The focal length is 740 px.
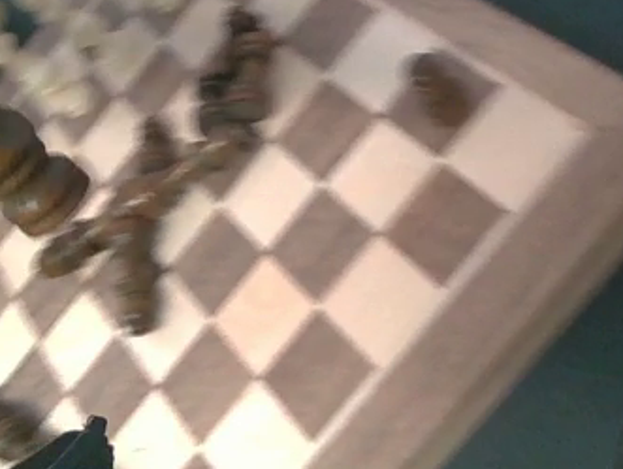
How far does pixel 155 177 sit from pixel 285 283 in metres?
0.070

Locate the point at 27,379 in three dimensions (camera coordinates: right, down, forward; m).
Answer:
(-0.112, 0.057, 0.296)

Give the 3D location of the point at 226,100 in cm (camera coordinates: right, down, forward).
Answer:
(-3.1, -4.9, 27.0)

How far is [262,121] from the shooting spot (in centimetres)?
27.5

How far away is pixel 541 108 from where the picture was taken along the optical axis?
220 mm

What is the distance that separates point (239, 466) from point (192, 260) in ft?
0.248

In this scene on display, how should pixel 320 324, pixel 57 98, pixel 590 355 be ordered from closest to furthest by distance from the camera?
1. pixel 590 355
2. pixel 320 324
3. pixel 57 98

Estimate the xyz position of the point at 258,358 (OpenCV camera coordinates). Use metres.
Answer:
(-0.017, 0.041, 0.244)

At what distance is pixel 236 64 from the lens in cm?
27.8

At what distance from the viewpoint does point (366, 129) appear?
251 millimetres

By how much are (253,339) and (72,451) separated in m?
0.164

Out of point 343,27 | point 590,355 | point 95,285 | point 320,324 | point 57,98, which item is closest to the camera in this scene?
point 590,355

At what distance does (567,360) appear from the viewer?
0.218 m

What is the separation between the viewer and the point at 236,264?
0.261 m

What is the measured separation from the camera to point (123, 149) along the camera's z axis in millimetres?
310

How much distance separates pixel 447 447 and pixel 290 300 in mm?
68

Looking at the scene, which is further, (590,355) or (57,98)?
(57,98)

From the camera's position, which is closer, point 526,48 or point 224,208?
point 526,48

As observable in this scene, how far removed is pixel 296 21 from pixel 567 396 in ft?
0.548

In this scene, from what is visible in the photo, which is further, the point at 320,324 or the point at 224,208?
the point at 224,208

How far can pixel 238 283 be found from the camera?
0.258 m

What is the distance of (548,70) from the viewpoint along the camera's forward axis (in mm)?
223

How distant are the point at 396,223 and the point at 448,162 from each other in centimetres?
2.5
